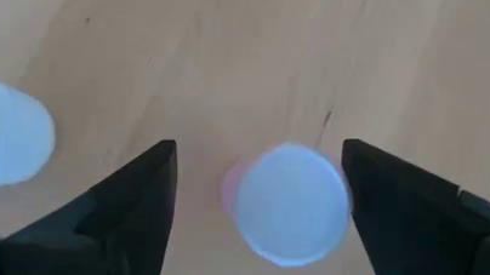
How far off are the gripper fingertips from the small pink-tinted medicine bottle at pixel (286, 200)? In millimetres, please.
24 millimetres
